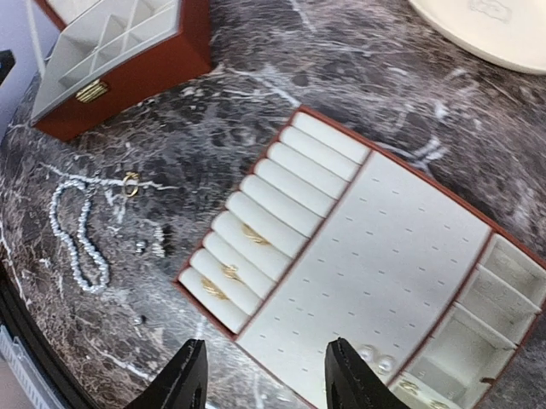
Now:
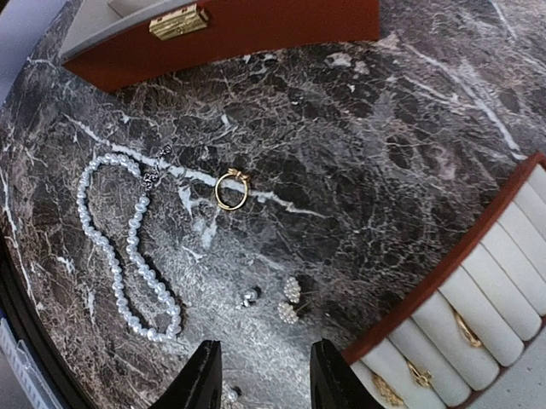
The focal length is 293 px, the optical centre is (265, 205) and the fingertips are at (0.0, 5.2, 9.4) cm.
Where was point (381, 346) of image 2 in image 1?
[200, 253]
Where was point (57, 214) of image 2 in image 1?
[38, 230]
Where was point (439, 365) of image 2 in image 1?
[240, 261]
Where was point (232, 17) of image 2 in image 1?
[120, 82]
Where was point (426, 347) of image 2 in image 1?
[229, 250]
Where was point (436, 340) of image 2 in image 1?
[232, 244]
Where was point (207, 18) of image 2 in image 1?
[106, 85]
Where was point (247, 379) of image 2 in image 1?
[146, 306]
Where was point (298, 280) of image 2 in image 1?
[166, 229]
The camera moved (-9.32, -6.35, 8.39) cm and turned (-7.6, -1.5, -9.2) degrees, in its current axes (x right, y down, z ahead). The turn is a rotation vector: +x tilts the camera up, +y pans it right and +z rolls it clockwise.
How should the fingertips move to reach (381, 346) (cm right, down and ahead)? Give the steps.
In image 1: (200, 253)
Lens distortion: too large to triangulate
Depth by eye ≈ 11.3 cm
Right of the camera ≈ 5.2 cm
Down from the camera ≈ 6.3 cm
Offset = (right, down, depth) - fingertips = (5.2, 6.3, 11.3) - (0.0, 5.2, 9.4) = (5.2, 1.1, 1.9) cm
Would the fingertips close on that exact spot? no
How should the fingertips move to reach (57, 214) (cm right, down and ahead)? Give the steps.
In image 1: (38, 230)
Lens distortion: too large to triangulate
Depth by eye ≈ 22.7 cm
Right of the camera ≈ -19.5 cm
Down from the camera ≈ 0.9 cm
Offset = (right, down, depth) - fingertips = (-19.5, 0.9, 22.7) - (0.0, 5.2, 9.4) = (-19.5, -4.3, 13.3) cm
Would the fingertips close on that exact spot? no
